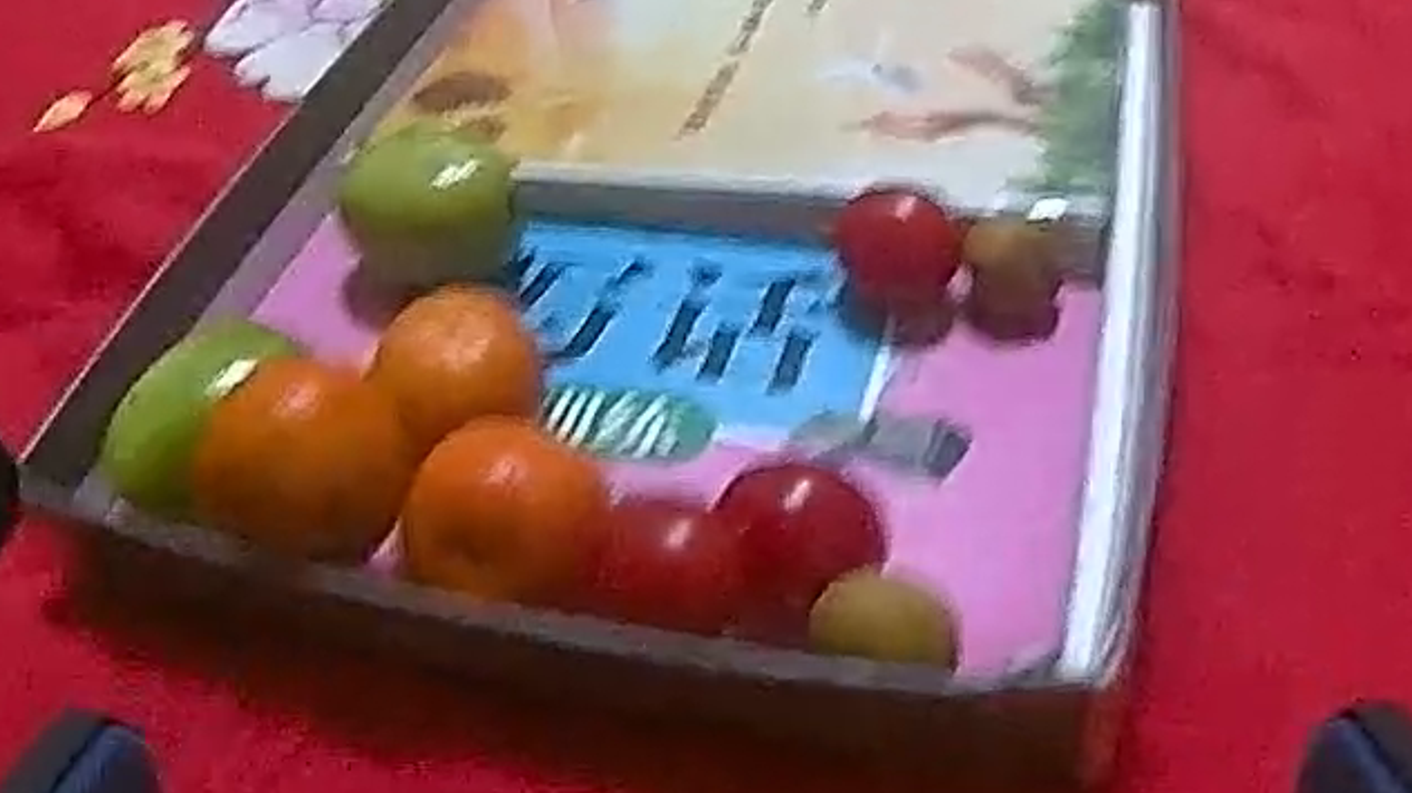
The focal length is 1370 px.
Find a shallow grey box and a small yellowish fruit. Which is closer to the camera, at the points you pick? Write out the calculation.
Shallow grey box: at (1147, 325), depth ≈ 27.9 cm
Small yellowish fruit: at (883, 622), depth ≈ 22.3 cm
Depths: 22.3 < 27.9
Answer: small yellowish fruit
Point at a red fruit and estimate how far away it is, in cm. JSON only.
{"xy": [894, 246], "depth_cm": 30.6}
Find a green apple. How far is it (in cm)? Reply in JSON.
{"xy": [164, 414], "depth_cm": 26.6}
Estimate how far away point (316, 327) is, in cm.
33.6
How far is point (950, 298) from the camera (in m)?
0.320
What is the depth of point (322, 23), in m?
0.449
